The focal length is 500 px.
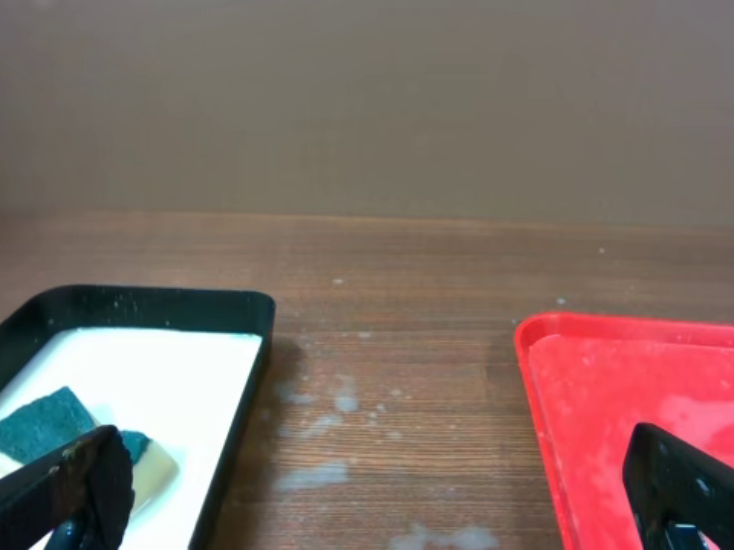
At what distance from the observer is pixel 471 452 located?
303mm

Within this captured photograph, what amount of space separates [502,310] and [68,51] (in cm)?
52.8

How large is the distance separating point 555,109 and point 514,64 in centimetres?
6.9

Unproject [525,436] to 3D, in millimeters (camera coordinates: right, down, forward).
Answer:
(102, 103, 315)

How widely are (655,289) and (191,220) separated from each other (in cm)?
51.2

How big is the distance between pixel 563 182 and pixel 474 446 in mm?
393

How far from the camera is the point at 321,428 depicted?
12.58 inches

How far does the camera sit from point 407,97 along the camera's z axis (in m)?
0.547

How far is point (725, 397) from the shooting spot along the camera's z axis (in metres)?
0.342

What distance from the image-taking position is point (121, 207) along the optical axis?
62.8 cm

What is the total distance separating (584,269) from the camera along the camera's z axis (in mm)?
509

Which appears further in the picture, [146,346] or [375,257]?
[375,257]

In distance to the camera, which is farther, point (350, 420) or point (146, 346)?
point (146, 346)

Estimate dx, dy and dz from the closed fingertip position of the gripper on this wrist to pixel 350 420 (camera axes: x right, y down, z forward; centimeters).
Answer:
(-1.2, 6.1, 23.0)

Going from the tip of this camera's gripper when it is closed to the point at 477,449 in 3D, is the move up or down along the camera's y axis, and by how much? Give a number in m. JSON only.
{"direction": "down", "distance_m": 0.075}

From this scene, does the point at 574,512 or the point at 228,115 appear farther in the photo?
the point at 228,115

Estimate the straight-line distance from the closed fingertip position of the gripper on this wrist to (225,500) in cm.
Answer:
21.5

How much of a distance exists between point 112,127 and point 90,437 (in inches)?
22.99

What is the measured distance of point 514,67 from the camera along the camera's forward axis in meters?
0.526

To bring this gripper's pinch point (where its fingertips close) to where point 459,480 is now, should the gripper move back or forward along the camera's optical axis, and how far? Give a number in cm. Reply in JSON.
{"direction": "forward", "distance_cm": 19.1}

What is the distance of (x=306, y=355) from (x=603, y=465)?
0.216 m

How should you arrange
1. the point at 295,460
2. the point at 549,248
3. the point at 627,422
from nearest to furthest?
the point at 295,460, the point at 627,422, the point at 549,248

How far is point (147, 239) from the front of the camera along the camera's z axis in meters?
0.556

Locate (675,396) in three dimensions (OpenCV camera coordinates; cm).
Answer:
(21.8, 8.6, 34.3)

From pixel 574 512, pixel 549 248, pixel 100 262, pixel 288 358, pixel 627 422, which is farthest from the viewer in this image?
pixel 549 248

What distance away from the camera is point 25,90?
1.839 feet

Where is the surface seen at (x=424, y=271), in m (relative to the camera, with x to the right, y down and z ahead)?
(0.058, -0.004, 0.501)
